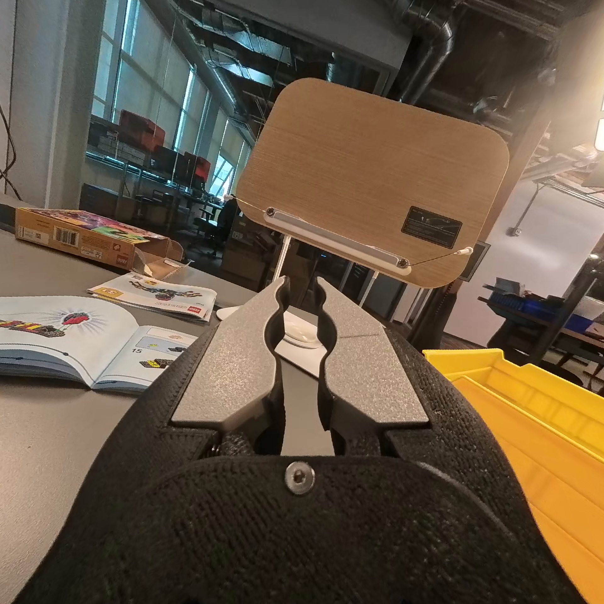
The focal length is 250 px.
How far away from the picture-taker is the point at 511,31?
229.1 centimetres

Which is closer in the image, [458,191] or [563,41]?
[458,191]

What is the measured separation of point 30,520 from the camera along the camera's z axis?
4.43 inches

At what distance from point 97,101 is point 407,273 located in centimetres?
453.7

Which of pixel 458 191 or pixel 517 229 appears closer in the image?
pixel 458 191

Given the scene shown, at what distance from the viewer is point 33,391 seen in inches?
6.61

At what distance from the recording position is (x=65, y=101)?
7.993 ft

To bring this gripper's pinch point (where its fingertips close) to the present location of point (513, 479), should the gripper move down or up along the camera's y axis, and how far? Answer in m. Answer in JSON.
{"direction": "down", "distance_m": 0.051}

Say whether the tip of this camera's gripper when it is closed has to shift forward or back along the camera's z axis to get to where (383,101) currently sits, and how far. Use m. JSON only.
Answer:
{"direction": "forward", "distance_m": 0.211}

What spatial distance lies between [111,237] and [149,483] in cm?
43.7

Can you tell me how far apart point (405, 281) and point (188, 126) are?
6257 mm

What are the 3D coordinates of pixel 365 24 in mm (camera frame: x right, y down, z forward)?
(544, -2381, 2176)

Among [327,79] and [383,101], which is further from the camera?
[327,79]

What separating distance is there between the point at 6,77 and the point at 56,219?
11.486 feet

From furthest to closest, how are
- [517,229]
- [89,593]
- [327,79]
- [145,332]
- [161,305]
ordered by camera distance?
1. [517,229]
2. [327,79]
3. [161,305]
4. [145,332]
5. [89,593]

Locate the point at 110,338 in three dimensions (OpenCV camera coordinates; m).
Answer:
(-0.169, 0.032, 0.224)

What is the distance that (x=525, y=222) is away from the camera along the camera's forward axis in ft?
13.954

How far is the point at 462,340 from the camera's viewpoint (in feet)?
14.884

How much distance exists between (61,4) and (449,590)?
12.801 feet

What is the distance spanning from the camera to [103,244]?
382mm

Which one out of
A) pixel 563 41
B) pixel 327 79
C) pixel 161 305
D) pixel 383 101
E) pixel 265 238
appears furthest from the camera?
pixel 327 79

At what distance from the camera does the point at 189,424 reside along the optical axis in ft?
0.210

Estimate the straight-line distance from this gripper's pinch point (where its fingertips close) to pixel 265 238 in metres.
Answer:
2.795

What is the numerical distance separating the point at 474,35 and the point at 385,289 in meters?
3.042

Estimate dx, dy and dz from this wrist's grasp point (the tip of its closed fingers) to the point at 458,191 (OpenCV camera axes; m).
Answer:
(0.211, -0.135, 0.188)

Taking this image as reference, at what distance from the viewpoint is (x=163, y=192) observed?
162.76 inches

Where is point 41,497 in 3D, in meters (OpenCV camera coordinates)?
(-0.125, 0.093, 0.121)
